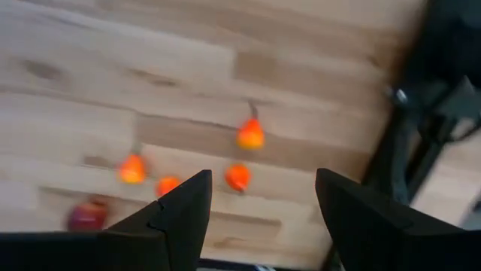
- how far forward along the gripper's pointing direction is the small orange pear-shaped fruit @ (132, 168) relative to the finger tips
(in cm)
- 16.1 centimetres forward.
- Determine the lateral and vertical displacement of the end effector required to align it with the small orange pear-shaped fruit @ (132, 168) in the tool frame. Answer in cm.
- Move 14.5 centimetres left and 8.3 centimetres down.
